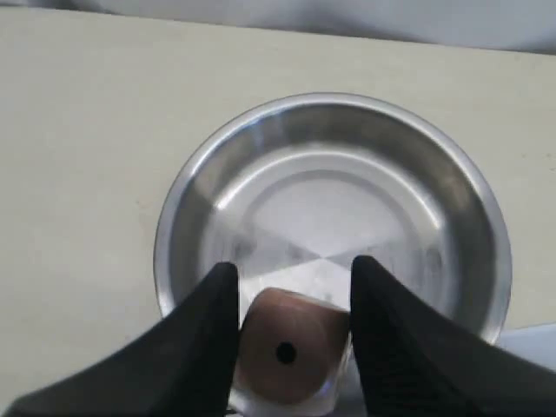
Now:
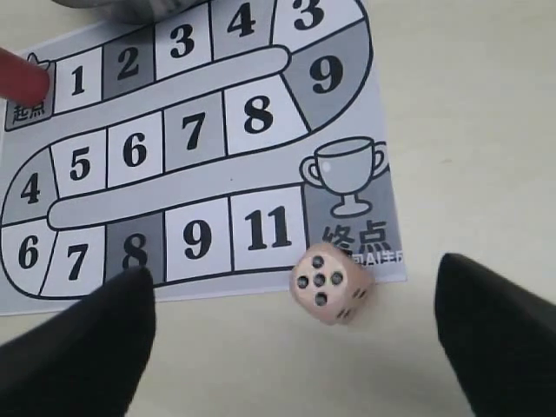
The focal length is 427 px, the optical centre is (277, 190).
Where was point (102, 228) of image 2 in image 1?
out of view
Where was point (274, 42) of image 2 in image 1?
out of view
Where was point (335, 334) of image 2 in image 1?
out of view
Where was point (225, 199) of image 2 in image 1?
out of view
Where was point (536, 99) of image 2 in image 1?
out of view
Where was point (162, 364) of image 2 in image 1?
out of view
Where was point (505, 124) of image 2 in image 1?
out of view
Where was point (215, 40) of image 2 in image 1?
out of view
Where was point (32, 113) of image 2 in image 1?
out of view
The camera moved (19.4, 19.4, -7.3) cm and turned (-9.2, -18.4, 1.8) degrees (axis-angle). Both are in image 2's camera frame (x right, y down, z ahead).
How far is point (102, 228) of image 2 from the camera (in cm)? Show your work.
In image 1: out of view, so can't triangulate
Depth by eye ≈ 28.6 cm
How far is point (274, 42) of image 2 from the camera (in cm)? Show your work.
In image 1: out of view, so can't triangulate
Depth by eye ≈ 26.3 cm
